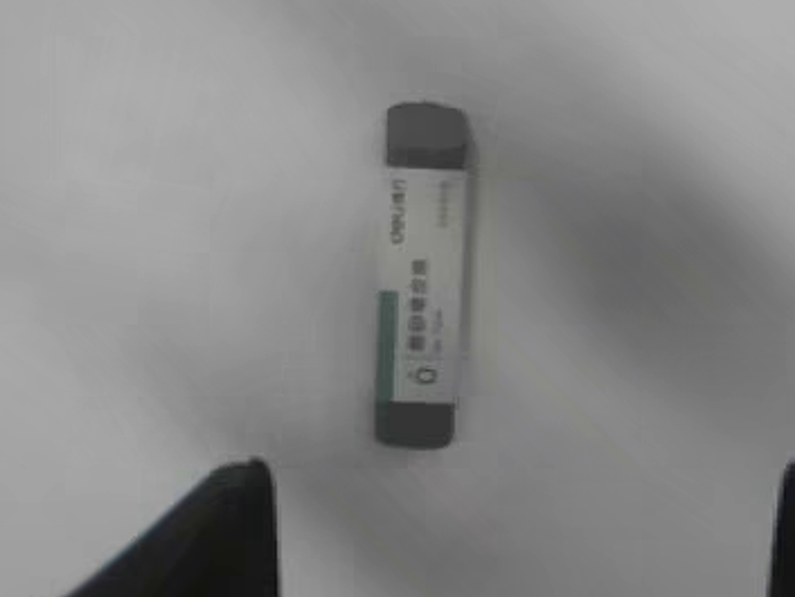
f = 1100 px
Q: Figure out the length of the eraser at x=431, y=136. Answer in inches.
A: I'd put the eraser at x=431, y=136 at 2.6 inches.
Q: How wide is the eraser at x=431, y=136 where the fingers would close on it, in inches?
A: Looks like 0.6 inches.
